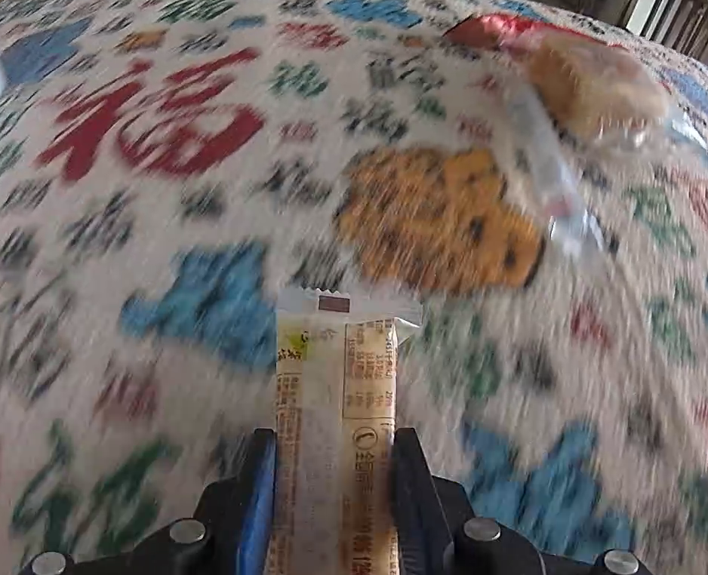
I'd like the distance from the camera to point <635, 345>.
around 17.7 centimetres
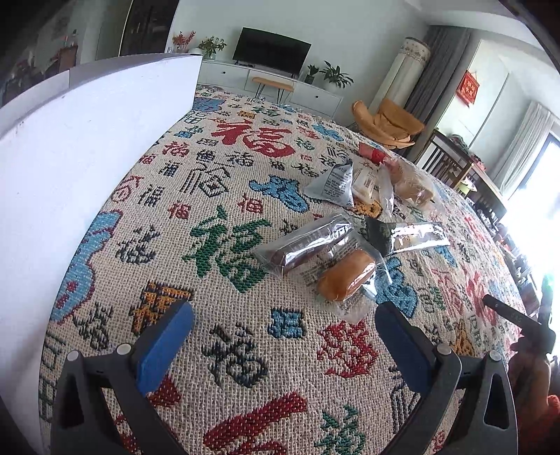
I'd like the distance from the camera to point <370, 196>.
around 25.3 centimetres
